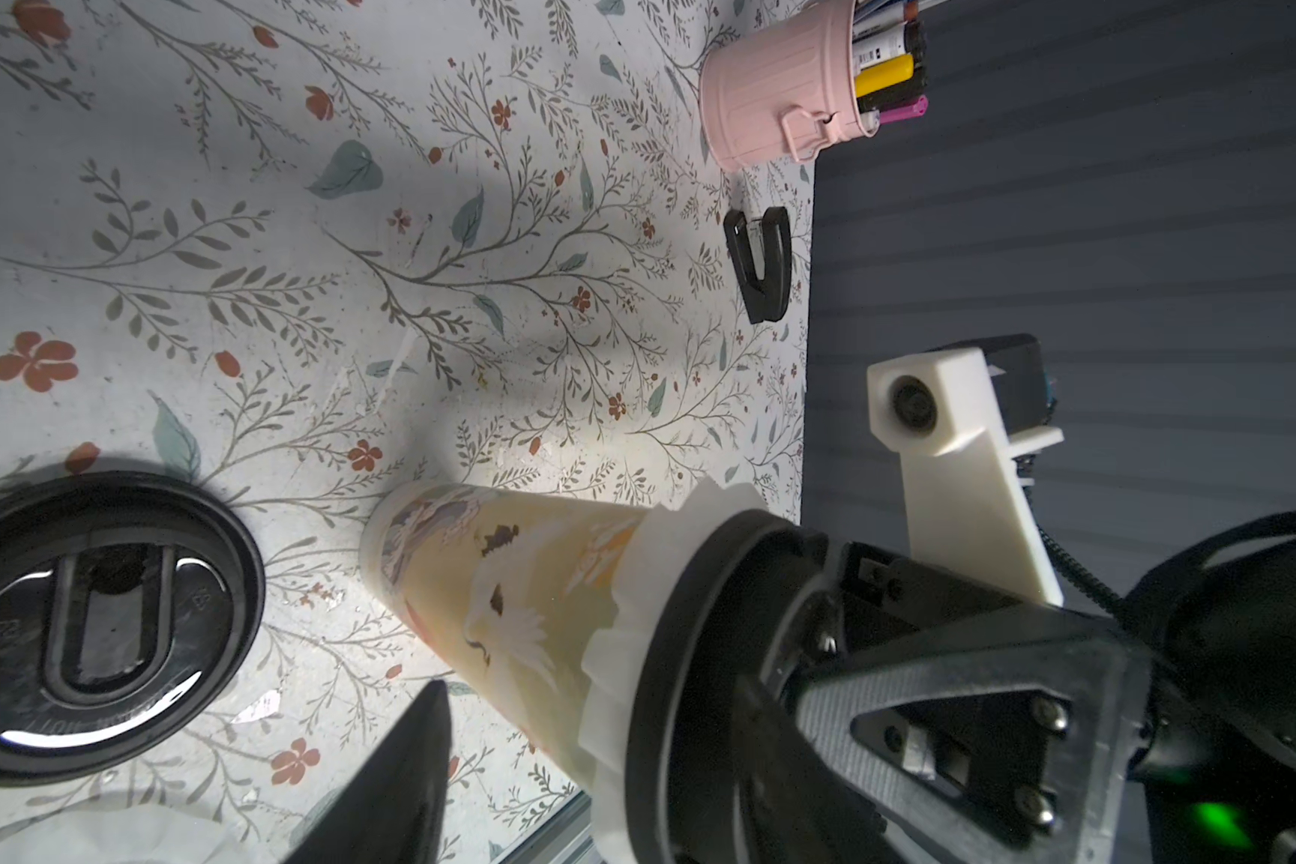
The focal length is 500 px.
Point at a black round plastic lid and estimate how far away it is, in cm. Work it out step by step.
Position in the image: (71, 621)
Opposite edges: (3, 500), (129, 757)
Apparent size = sqrt((129 - 3)**2 + (757 - 500)**2) = 286 px
True size ~ 8.3 cm
Depth = focal length * true size / apparent size = 500 * 8.3 / 286 = 14.5 cm
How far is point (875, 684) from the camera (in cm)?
11.0
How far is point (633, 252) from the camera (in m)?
0.360
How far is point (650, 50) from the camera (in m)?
0.361
